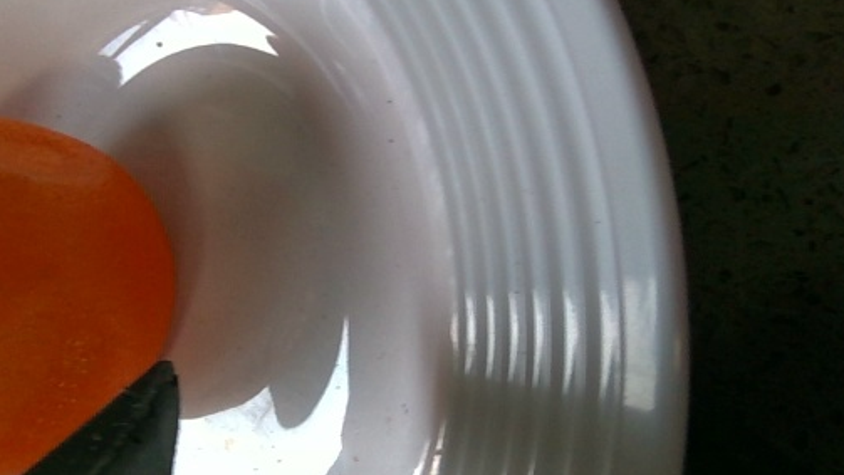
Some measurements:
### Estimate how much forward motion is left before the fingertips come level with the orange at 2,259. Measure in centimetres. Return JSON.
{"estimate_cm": 1.9}

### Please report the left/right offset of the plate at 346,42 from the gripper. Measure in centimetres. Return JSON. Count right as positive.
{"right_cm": -1.0}

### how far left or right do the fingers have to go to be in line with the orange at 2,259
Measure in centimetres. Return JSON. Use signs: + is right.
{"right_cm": -6.8}

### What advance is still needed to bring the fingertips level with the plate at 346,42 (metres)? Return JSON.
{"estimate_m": 0.030}

